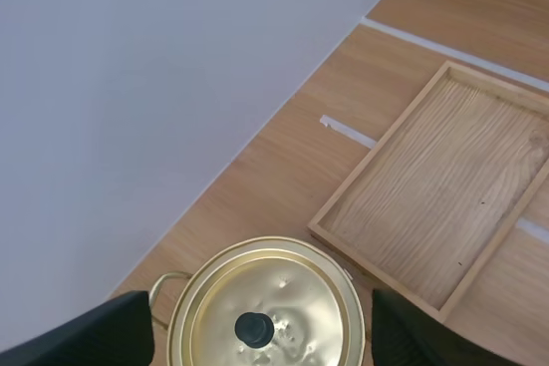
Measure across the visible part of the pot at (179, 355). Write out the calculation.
True size ≈ 16.9 cm
Edges: (167, 343), (365, 343)
Size in the image = 365 − 167 = 198 px
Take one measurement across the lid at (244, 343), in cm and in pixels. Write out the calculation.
True size ≈ 16.8 cm
Edges: (168, 343), (364, 343)
Size in the image = 364 − 168 = 196 px
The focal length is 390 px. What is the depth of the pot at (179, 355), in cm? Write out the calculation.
Distance from the camera = focal length × true size / size in the image = 390 × 16.9 / 198 = 33.3 cm
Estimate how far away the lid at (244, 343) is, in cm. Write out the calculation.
Distance from the camera = focal length × true size / size in the image = 390 × 16.8 / 196 = 33.4 cm
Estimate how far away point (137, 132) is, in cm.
36.5
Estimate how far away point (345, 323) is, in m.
0.31
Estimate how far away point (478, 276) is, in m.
0.37
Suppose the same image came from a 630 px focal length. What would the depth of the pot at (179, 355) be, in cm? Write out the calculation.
Distance from the camera = focal length × true size / size in the image = 630 × 16.9 / 198 = 53.8 cm
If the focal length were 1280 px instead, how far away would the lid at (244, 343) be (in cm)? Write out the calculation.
Distance from the camera = focal length × true size / size in the image = 1280 × 16.8 / 196 = 109.7 cm
